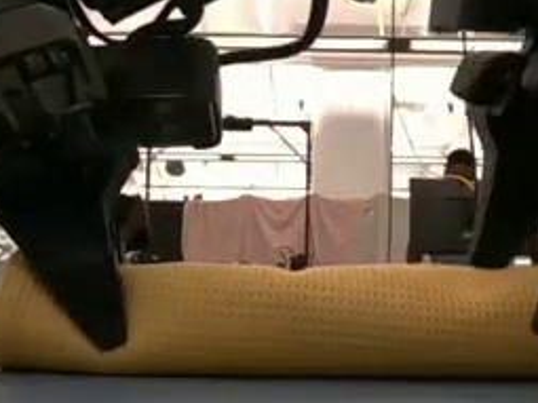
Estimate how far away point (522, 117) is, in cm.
30.4
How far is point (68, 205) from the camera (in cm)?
27.8
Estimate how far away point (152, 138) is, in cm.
33.1
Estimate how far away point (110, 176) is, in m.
0.280
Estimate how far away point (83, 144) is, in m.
0.264
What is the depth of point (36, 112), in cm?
27.2
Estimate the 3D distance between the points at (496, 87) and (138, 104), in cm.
16.3
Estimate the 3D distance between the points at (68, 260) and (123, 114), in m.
0.078
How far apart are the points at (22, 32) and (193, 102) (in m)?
0.095
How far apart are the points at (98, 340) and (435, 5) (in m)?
0.180
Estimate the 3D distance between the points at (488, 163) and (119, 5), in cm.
18.9
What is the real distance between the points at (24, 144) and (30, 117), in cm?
1.1
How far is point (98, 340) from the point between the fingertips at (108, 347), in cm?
0.9
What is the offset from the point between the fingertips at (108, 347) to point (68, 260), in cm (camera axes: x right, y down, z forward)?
-1.4, -3.5, -0.5
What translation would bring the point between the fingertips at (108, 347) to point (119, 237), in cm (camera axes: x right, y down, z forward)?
-0.4, -4.3, 3.9
